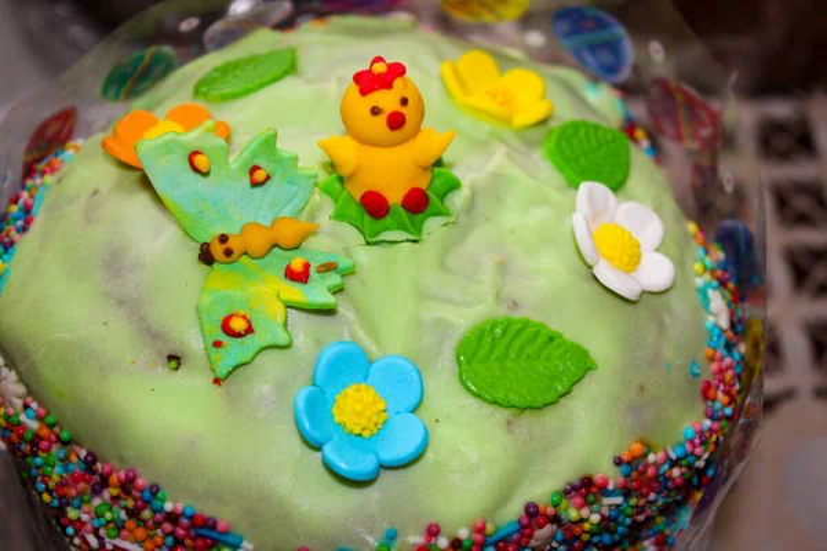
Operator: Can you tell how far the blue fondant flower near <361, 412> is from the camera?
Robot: As far as I can tell, the blue fondant flower near <361, 412> is 34.4 cm from the camera.
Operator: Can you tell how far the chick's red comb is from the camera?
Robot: As far as I can tell, the chick's red comb is 34.5 cm from the camera.
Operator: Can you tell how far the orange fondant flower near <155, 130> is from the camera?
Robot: As far as I can tell, the orange fondant flower near <155, 130> is 37.2 cm from the camera.
